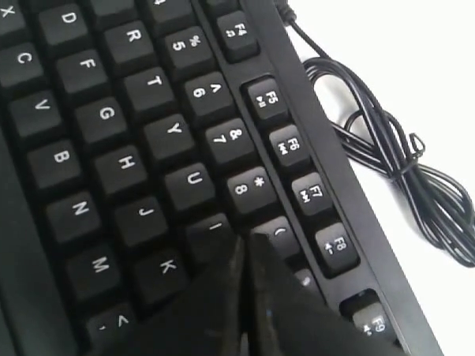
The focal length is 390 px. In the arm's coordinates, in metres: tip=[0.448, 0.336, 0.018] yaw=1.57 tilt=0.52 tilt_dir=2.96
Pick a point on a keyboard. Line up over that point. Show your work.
Keyboard: pixel (107, 150)
Where the gripper would land: (241, 279)
Error right in the picture ≈ -0.046 m
Error up in the picture ≈ 0.042 m
Picture right, in the arm's axes = (cos(yaw), sin(yaw)) = (cos(1.57), sin(1.57)) = (0.001, 1.000)
Picture up, in the arm's axes = (-sin(yaw), cos(yaw)) = (-1.000, 0.001)
Move = error right × picture right + error up × picture up = -0.046 × (0.001, 1.000) + 0.042 × (-1.000, 0.001) = (-0.042, -0.046) m
New position = tip + move = (0.448, 0.336) + (-0.042, -0.046) = (0.406, 0.290) m
Distance to move = √((-0.042)² + (-0.046)²) = 0.062 m
Lined up before the move (within 0.02 m)? 0.062 ≥ 0.02, so no
